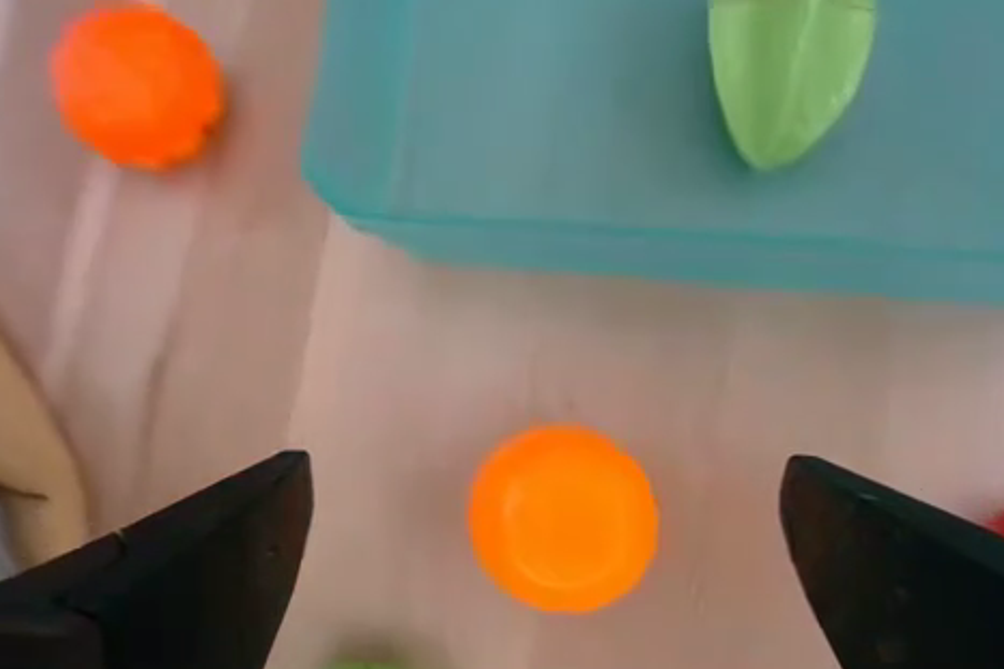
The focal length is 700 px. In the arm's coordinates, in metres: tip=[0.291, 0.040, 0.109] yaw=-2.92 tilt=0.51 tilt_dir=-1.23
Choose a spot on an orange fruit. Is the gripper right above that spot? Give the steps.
Orange fruit: pixel (562, 517)
Where the gripper would land: (539, 486)
Gap right in the image ≈ 0.005 m
Gap up in the image ≈ -0.008 m
Image right, in the arm's axes = (cos(yaw), sin(yaw)) = (cos(-2.92), sin(-2.92)) = (-0.976, -0.220)
Image up, in the arm's axes = (-sin(yaw), cos(yaw)) = (0.220, -0.976)
Move = gap right × image right + gap up × image up = 0.005 × (-0.976, -0.220) + (-0.008) × (0.220, -0.976) = (-0.007, 0.007) m
New position = tip + move = (0.291, 0.040) + (-0.007, 0.007) = (0.284, 0.047) m
Length of the move = √((-0.007)² + 0.007²) = 0.010 m
Lined up (within 0.02 m)? 0.010 < 0.02, so yes
